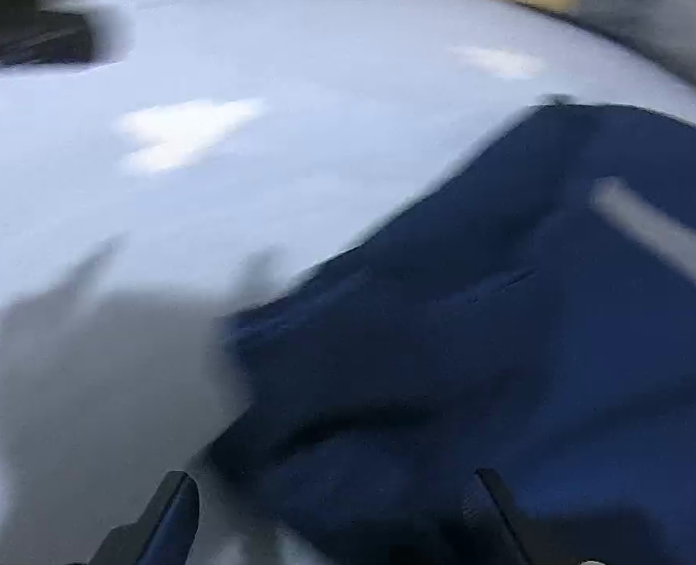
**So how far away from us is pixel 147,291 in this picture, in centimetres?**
18.7

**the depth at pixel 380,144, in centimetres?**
26.9

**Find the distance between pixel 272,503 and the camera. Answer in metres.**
0.134

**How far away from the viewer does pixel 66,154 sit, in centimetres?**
24.4

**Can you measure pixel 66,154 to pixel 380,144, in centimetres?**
18.3

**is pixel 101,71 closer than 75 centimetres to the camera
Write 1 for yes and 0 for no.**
1

